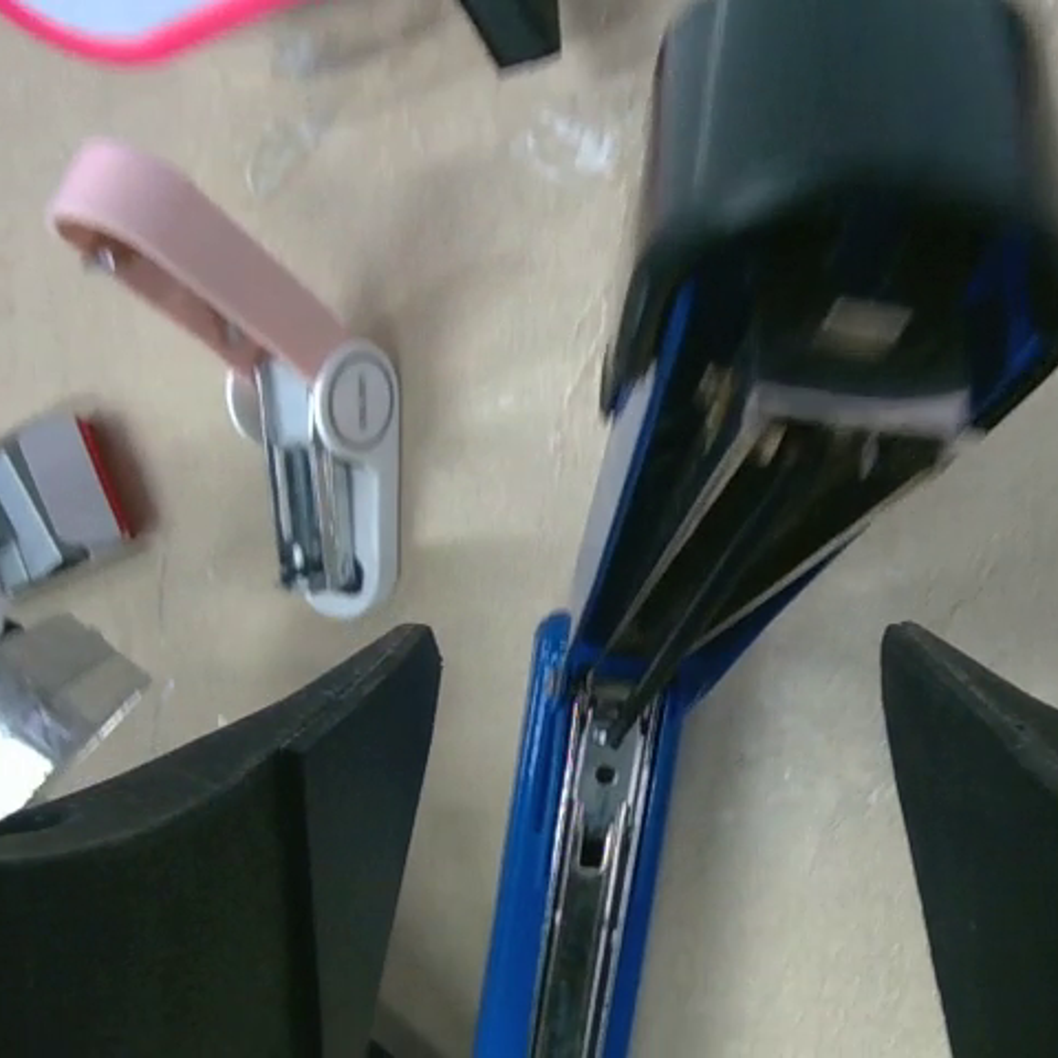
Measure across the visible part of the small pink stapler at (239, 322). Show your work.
Actual size ≈ 10.3 cm
Opposite edges: (126, 146), (397, 566)
Size in the image = √((397 − 126)² + (566 − 146)²) = 500 px
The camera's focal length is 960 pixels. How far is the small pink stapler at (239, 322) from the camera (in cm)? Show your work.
Depth = focal length × actual size / size in the image = 960 × 10.3 / 500 = 19.8 cm
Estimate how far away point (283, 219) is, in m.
0.225
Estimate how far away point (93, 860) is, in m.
0.061
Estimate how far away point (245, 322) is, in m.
0.180
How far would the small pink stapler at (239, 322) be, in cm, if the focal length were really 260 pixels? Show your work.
Depth = focal length × actual size / size in the image = 260 × 10.3 / 500 = 5.4 cm
